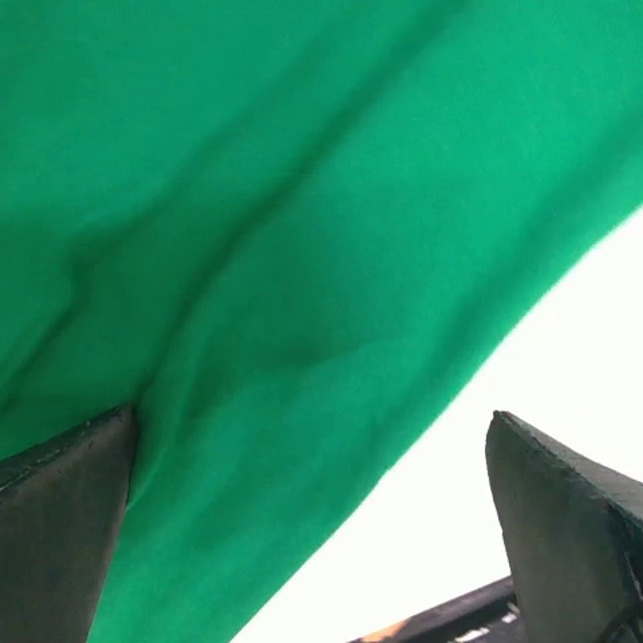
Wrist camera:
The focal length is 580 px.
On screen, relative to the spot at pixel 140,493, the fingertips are higher.
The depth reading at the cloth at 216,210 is 5 inches.
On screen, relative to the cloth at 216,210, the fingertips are lower.
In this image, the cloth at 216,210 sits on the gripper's left.
